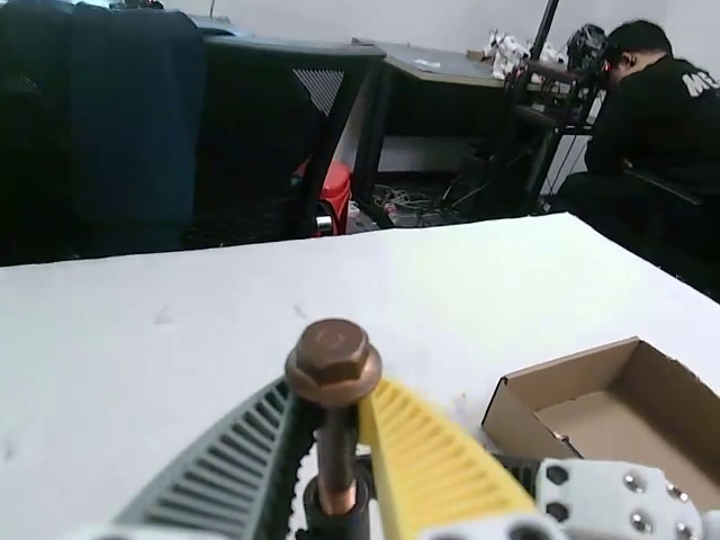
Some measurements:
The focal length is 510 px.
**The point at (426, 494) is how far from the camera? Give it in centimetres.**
8.5 cm

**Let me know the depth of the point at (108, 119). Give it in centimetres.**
58.9 cm

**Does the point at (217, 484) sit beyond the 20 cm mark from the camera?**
nope

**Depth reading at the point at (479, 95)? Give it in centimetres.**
249.1 cm

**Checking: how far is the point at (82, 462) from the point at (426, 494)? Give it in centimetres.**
35.6 cm

